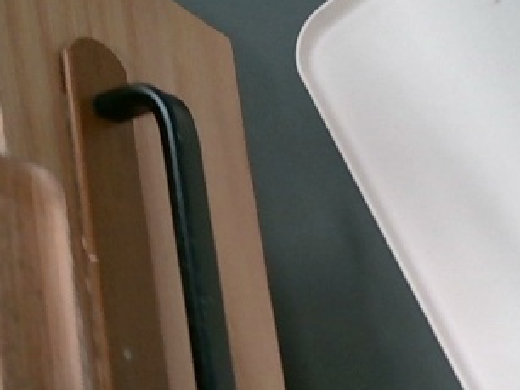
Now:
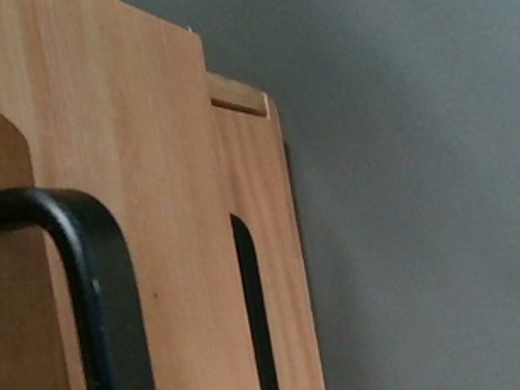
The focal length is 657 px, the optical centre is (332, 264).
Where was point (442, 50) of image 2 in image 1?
hidden
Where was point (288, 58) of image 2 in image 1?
hidden
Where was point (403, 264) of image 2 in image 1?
hidden
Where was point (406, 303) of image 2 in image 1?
hidden
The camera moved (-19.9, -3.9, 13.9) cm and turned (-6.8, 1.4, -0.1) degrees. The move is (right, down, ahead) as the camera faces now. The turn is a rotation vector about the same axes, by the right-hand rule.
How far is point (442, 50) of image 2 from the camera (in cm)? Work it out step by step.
Same point in image 1: hidden, so can't triangulate
Estimated depth ≈ 36.5 cm
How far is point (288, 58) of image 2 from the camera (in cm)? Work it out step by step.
Same point in image 1: hidden, so can't triangulate
Estimated depth ≈ 40.2 cm
